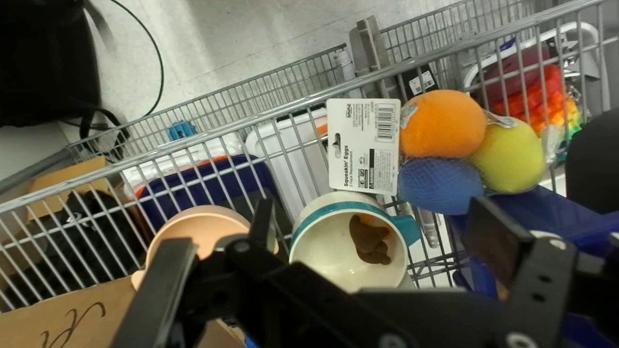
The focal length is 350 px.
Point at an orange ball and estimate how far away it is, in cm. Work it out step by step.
Location: (443, 131)
Edges: (442, 157), (443, 90)
Span in pixels = sqrt((443 - 442)^2 + (157 - 90)^2) = 67 px
Actual span: about 6.4 cm
Distance from the camera = focal length * actual span / span in pixels = 350 * 6.4 / 67 = 33.4 cm
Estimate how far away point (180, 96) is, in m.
1.073
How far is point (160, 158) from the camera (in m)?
0.811
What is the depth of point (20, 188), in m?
0.809
